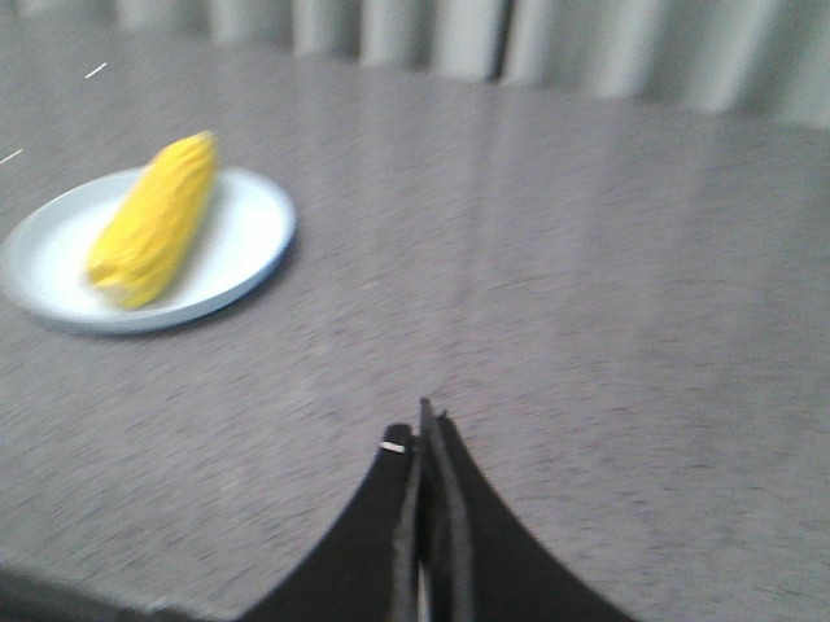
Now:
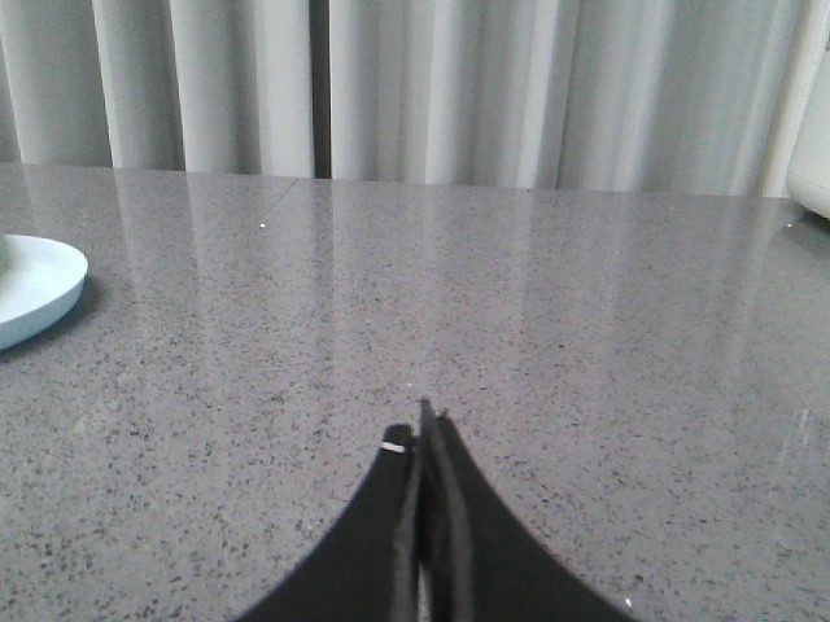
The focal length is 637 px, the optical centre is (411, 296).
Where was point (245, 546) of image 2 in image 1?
hidden
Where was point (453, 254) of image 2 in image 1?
[615, 220]
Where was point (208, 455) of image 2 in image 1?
hidden
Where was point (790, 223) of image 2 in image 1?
out of view
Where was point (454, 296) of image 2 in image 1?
[608, 283]
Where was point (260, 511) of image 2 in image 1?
hidden
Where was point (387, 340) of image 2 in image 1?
[538, 335]
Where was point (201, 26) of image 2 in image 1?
out of view
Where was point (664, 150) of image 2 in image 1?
out of view
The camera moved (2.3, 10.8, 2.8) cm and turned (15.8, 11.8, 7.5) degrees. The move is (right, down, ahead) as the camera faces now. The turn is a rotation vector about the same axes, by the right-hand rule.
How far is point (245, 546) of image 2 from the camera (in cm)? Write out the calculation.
In image 1: hidden, so can't triangulate
Depth ~ 22.4 cm
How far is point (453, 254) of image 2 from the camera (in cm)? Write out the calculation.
In image 1: (615, 220)
Lens distortion: small
Corrected for the turn = (615, 220) rotated by (-15.8, -11.8, -7.5) degrees = (477, 380)
Shift in y = 380 - 254 = 126 px
Pixels from centre = 380 - 296 = 84 px
Depth = (focal length * move down - pixels from centre * move ahead) / shift = (637 * 10.8 - 84 * 2.8) / 126 = (6879.6 - 235.2) / 126 = 6644.4 / 126 = 52.7 cm
